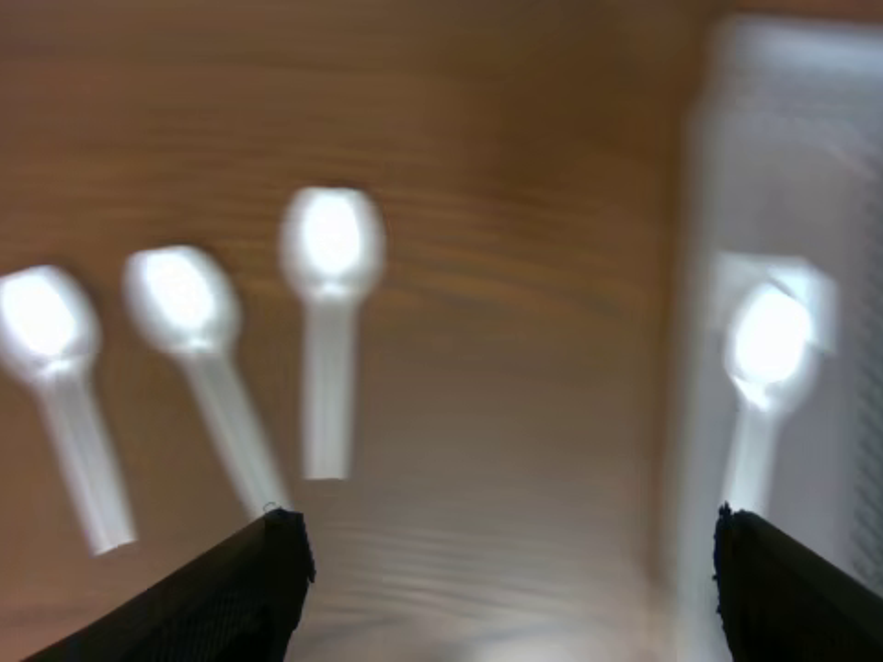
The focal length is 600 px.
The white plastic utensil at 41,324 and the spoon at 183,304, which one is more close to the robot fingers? The spoon
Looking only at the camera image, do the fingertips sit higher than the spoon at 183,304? No
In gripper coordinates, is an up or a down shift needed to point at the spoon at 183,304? Down
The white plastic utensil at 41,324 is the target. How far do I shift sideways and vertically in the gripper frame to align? Left 27.3 cm and down 7.6 cm
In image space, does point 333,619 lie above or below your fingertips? Below
